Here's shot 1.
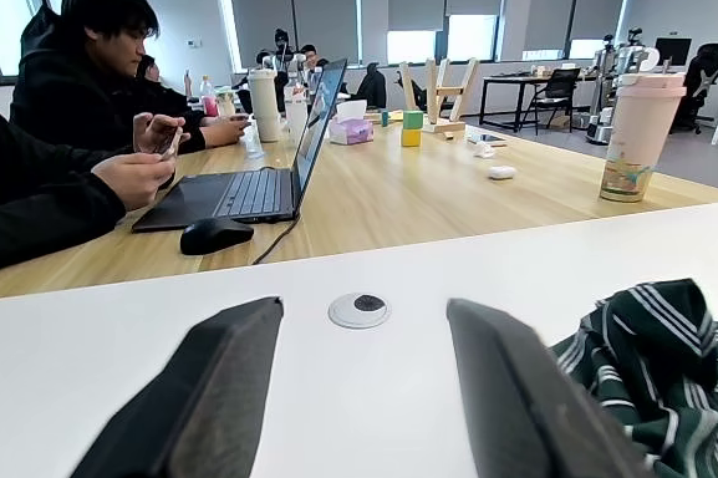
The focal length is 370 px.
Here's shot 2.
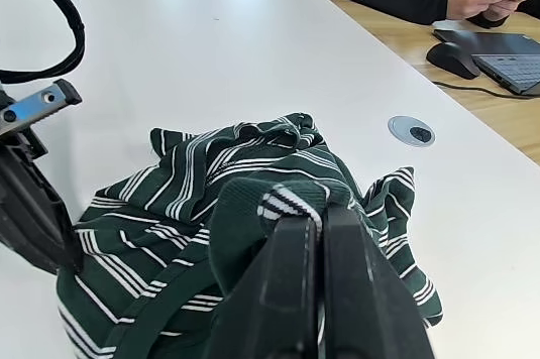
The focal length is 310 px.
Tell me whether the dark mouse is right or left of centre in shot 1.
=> Left
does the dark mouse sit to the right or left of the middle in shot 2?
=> Right
